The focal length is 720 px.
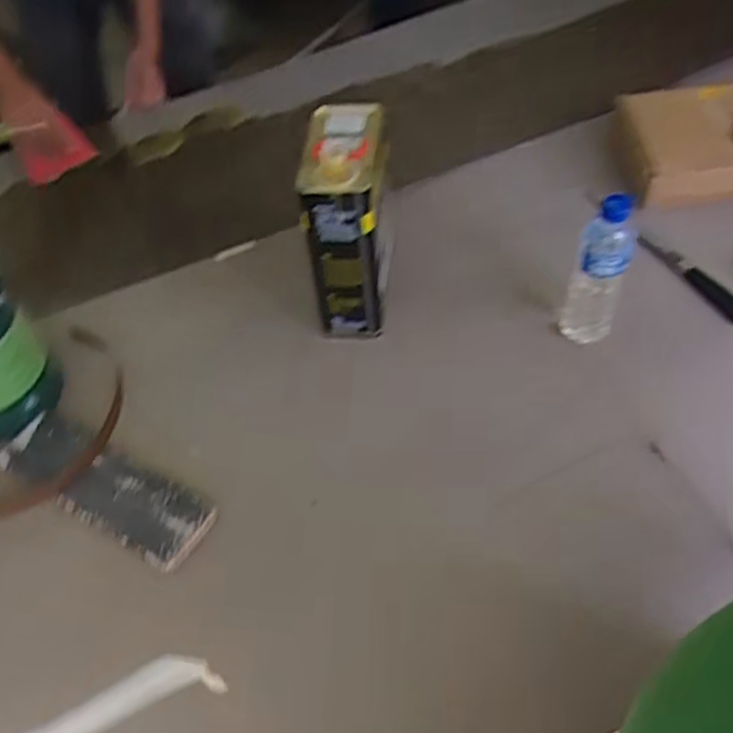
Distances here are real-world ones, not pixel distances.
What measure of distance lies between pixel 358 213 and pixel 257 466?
32.3 centimetres

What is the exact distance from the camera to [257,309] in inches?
41.79

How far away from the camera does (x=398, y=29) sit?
1.409 metres

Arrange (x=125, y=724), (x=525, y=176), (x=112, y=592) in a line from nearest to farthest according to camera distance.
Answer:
(x=125, y=724), (x=112, y=592), (x=525, y=176)

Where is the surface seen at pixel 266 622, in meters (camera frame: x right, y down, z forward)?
(-0.103, 0.262, 0.704)

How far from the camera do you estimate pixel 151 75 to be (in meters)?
1.345

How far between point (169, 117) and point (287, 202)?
285 millimetres

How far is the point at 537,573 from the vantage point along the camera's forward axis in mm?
706

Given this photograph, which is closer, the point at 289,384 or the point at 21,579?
the point at 21,579

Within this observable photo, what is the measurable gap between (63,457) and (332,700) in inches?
17.84

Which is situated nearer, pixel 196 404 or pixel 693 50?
pixel 196 404

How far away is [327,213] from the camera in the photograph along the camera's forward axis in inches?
33.25

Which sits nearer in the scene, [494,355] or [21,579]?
[21,579]

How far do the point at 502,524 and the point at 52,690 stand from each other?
544 mm

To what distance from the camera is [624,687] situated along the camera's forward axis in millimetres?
685

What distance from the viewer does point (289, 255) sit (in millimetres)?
1094

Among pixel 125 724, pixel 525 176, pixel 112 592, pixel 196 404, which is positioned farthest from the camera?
pixel 525 176

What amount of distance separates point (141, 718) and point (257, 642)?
14.1 cm

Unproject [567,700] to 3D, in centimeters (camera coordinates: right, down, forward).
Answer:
(19.8, 32.9, 68.0)

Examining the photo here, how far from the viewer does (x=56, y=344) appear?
988 mm

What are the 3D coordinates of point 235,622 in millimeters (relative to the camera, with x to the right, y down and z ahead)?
(-136, 266, 716)

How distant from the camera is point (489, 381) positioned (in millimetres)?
1024

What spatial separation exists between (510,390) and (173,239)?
2.017 feet
